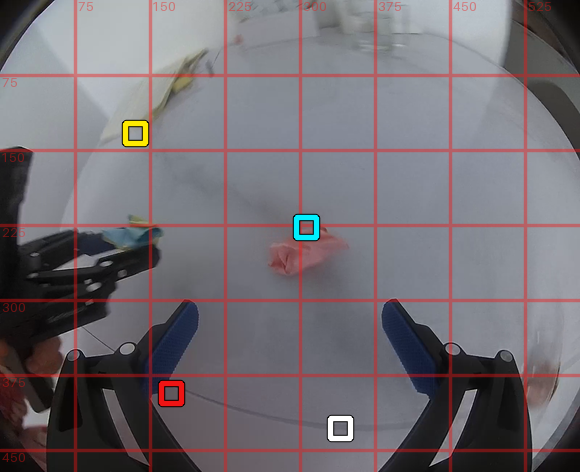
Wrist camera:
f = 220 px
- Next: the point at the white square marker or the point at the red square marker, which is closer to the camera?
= point at the white square marker
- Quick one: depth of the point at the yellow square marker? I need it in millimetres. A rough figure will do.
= 364
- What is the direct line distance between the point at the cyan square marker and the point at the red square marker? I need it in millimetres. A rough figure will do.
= 205
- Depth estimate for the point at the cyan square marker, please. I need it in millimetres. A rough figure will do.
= 186
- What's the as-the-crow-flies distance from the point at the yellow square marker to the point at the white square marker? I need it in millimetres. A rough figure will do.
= 591
